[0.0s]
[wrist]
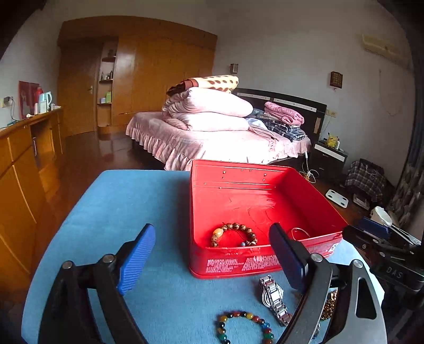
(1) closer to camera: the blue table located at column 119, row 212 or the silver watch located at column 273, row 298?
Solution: The silver watch
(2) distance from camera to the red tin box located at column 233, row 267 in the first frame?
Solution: Approximately 169 mm
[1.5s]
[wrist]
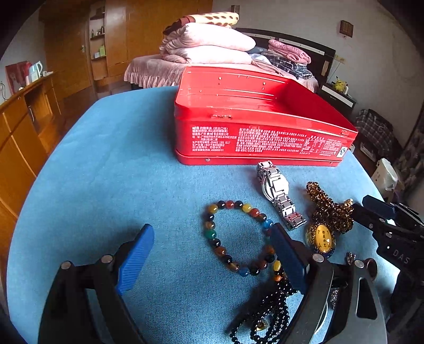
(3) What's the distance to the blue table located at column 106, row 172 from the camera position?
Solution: Approximately 160 mm
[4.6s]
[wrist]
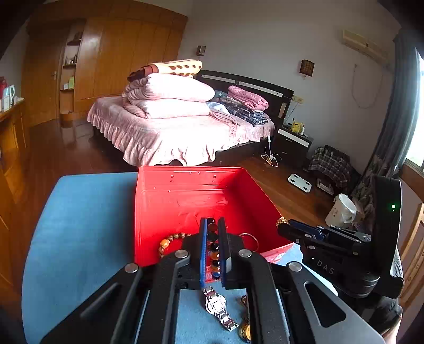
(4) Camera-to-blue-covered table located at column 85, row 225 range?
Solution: Approximately 230 mm
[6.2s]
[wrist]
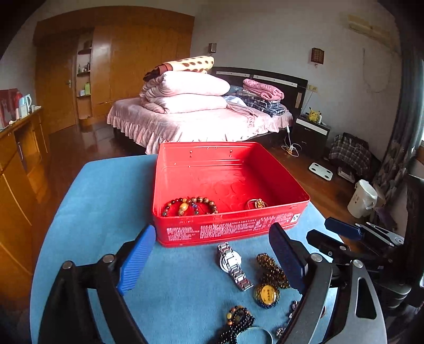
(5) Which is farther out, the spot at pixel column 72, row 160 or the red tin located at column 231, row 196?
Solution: The spot at pixel column 72, row 160
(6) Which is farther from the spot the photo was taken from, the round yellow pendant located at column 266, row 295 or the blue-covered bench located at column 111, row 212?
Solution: The blue-covered bench
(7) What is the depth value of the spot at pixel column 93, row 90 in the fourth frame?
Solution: Approximately 2077 mm
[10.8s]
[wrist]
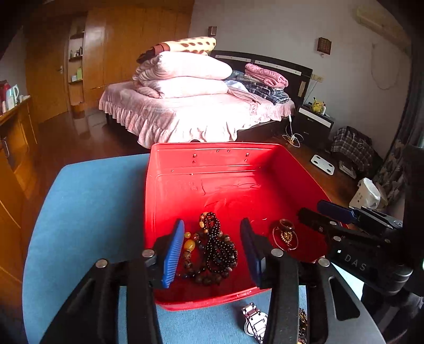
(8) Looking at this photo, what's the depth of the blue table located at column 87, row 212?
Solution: Approximately 202 mm
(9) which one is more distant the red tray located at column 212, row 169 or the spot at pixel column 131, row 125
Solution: The spot at pixel column 131, row 125
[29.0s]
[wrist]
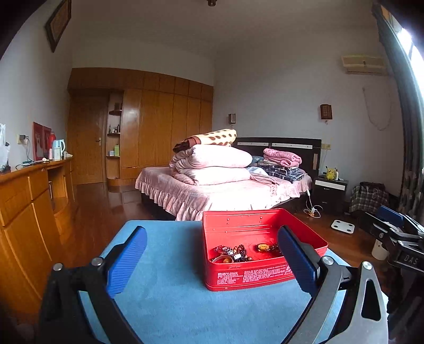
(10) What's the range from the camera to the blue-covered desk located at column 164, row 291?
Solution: Approximately 224 mm
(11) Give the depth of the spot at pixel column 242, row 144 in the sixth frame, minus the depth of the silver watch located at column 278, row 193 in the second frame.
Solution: 3162 mm
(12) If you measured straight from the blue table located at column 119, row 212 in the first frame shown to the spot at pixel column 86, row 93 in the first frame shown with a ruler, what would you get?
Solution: Approximately 3682 mm
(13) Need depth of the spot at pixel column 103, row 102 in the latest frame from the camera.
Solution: Approximately 2764 mm
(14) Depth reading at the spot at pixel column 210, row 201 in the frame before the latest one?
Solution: Approximately 260 mm
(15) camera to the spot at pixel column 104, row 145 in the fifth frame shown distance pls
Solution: Approximately 1401 mm
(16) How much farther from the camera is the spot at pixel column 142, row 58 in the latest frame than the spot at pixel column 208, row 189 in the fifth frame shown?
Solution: 2361 mm
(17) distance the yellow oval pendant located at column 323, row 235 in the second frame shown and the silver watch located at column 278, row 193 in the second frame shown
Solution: Approximately 62 mm
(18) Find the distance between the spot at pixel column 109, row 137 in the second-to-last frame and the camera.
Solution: Approximately 1520 mm
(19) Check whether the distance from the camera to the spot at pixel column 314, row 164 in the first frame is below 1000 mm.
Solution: No
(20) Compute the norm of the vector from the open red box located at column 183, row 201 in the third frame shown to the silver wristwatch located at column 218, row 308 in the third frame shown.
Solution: Approximately 236 mm
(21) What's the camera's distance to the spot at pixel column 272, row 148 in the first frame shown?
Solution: Approximately 1341 mm
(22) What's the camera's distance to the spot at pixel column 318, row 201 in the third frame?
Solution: Approximately 1483 mm
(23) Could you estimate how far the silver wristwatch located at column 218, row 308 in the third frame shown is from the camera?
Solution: Approximately 171 mm
